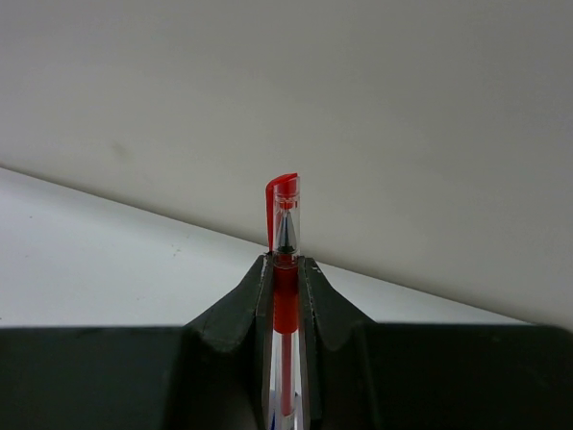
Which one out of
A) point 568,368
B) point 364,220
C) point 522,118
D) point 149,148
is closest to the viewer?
point 568,368

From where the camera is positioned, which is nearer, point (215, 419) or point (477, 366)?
point (477, 366)

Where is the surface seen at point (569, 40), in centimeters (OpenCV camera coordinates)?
(16.9, -10.4, 22.3)

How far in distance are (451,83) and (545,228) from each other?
0.512 ft

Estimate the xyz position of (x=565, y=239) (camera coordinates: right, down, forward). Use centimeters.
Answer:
(23.6, 2.0, 31.7)

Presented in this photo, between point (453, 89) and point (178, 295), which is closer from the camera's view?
point (453, 89)

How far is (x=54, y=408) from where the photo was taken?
3.0 cm

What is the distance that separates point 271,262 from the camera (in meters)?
0.14

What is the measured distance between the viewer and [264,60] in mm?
293

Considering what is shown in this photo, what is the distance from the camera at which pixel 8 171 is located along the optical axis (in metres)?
0.51

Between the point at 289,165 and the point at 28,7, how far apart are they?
270 mm

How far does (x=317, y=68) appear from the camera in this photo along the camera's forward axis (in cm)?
28.4

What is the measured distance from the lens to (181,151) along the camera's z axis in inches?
15.37

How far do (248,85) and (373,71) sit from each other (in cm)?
10.2

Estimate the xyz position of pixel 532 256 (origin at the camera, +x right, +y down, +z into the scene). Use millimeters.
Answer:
(222, 37, 340)

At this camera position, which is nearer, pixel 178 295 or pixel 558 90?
pixel 558 90

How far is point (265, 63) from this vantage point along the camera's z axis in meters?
0.29

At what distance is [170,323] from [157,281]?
5.4cm

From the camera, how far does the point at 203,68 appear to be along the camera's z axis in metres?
0.32

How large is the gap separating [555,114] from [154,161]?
1.192 feet

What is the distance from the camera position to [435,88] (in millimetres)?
267

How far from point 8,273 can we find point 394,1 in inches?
17.56

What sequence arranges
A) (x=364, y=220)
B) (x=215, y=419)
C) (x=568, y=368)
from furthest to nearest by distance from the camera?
(x=364, y=220) > (x=215, y=419) > (x=568, y=368)
